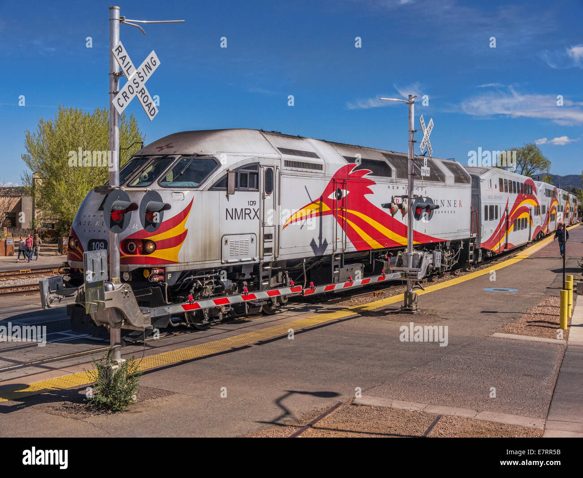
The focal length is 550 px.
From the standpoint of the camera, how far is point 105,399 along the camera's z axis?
7.46m

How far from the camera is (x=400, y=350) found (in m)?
11.1

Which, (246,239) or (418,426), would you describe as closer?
(418,426)

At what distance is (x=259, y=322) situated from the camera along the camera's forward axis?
13.8 meters

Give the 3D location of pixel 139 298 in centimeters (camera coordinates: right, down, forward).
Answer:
(-303, 118, 1092)

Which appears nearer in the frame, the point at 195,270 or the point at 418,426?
the point at 418,426

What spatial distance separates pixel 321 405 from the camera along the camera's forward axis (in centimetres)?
774

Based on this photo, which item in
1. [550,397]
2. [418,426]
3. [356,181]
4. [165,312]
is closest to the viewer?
[418,426]

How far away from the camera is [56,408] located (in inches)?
301

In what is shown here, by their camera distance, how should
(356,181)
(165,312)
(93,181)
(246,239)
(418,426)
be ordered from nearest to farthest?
(418,426) < (165,312) < (246,239) < (356,181) < (93,181)

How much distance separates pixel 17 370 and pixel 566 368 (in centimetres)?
976

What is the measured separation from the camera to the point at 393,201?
61.5 feet

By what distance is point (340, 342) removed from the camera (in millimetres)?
11766

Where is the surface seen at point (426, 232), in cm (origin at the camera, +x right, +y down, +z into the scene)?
(504, -23, 2045)

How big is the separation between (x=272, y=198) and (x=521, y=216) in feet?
86.0

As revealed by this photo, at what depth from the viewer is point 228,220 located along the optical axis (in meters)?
12.3

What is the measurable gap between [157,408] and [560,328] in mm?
9828

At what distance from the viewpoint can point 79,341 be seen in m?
12.0

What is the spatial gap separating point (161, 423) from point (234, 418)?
3.06 feet

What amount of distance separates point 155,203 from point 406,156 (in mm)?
12590

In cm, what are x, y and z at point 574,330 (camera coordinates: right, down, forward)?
(674, 217, 1303)

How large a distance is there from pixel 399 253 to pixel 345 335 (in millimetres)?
7055

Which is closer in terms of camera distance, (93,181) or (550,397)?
(550,397)
